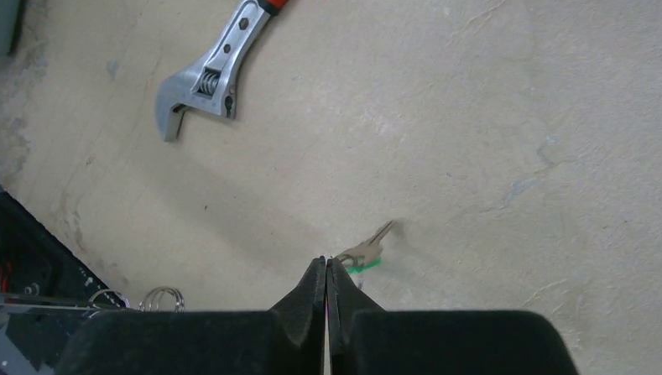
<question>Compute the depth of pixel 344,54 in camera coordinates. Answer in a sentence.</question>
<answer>Pixel 344,54 appears at a camera distance of 23.1 centimeters.</answer>
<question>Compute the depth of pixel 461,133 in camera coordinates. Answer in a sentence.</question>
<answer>Pixel 461,133 appears at a camera distance of 20.3 centimeters.</answer>
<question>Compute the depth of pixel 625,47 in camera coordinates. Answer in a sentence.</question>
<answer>Pixel 625,47 appears at a camera distance of 17.2 centimeters.</answer>
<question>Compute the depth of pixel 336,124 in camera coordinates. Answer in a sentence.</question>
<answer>Pixel 336,124 appears at a camera distance of 23.4 centimeters.</answer>
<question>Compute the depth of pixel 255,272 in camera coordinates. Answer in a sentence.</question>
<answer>Pixel 255,272 appears at a camera distance of 26.2 centimeters.</answer>
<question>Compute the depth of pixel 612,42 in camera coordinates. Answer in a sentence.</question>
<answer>Pixel 612,42 appears at a camera distance of 17.4 centimeters.</answer>
